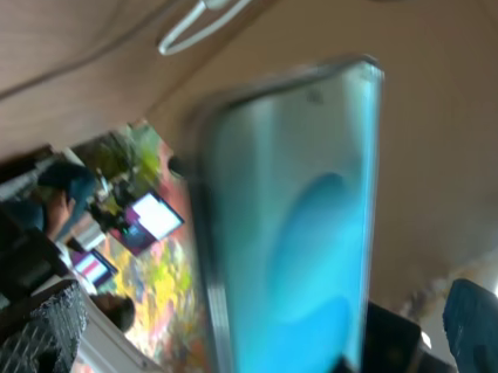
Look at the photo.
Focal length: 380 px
Q: How far left or right of the fingertips is the phone near (281, 154)? Measure in cm.
A: Right: 0.4 cm.
Q: The phone near (281, 154) is how far from the camera? Measure in cm.
A: 8.9 cm.
Q: up or down in the cam view to aim at the phone near (281, 154)
A: Up.
